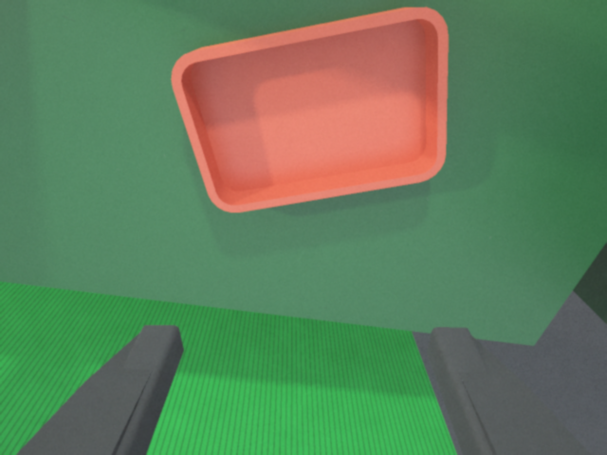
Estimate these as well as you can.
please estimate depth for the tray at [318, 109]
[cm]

31.9 cm

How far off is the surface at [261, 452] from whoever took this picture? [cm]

56.9 cm

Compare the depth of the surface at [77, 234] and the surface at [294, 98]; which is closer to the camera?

the surface at [294, 98]

